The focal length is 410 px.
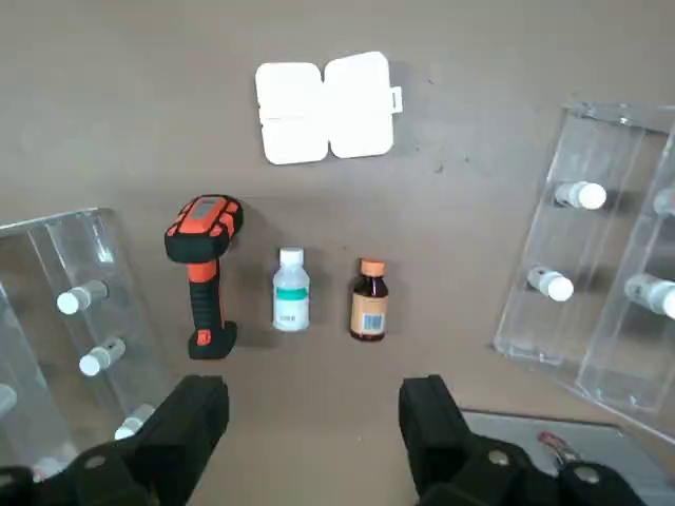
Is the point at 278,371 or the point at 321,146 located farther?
the point at 278,371

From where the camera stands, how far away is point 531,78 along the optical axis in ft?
1.533

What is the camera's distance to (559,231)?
503 mm

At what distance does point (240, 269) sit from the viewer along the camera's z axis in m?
0.534

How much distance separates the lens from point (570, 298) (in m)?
0.520

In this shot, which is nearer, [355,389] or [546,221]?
[546,221]

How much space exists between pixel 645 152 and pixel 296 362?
0.506 m

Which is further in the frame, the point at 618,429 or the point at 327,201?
the point at 618,429

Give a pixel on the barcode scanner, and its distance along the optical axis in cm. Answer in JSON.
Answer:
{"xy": [206, 248], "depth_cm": 43.1}

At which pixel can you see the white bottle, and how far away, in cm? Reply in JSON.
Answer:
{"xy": [292, 294], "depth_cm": 49.4}

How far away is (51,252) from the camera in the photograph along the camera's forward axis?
0.542 meters

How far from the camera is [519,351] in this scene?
53.6 cm

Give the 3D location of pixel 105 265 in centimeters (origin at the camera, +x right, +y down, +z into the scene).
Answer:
(-31.4, 1.0, 54.2)

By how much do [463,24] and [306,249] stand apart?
31.9 cm

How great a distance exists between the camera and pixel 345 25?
1.523ft

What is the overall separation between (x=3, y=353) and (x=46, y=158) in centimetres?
24.3

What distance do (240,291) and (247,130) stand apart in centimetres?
20.6

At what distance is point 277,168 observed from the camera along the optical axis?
0.503 meters

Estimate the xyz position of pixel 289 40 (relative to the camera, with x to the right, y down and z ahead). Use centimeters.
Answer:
(-5.9, -25.2, 47.0)
